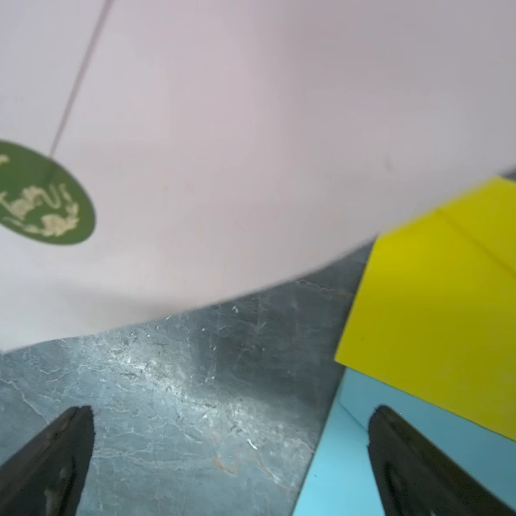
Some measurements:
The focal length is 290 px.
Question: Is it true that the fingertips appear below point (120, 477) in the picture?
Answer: no

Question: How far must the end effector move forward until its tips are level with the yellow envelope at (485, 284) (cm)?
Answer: 6.1cm

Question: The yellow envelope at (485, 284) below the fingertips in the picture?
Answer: no

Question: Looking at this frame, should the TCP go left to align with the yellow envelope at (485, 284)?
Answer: no

